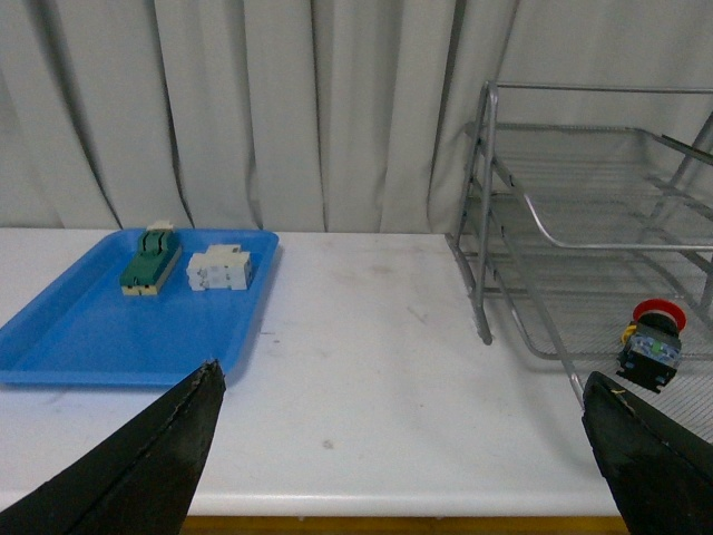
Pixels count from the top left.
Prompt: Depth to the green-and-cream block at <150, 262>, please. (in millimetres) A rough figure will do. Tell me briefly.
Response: Estimated at 604mm.

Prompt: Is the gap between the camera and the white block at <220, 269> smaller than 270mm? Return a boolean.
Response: False

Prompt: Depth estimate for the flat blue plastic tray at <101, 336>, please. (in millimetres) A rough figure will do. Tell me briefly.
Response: Around 514mm.

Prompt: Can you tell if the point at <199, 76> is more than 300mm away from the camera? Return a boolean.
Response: True

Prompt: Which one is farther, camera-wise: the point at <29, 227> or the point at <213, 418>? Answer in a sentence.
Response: It would be the point at <29, 227>.

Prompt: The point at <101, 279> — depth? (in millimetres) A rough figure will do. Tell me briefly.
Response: 610mm or so.

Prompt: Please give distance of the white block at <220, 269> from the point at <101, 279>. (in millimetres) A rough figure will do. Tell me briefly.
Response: Straight line: 174mm.

